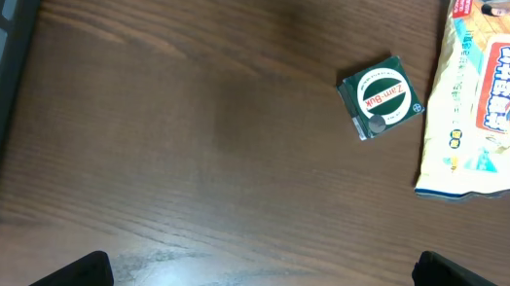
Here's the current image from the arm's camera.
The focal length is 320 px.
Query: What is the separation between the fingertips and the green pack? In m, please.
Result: 0.257 m
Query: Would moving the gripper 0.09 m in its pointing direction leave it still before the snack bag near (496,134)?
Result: Yes
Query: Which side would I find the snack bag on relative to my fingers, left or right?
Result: Right
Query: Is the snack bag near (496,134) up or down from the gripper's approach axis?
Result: Down
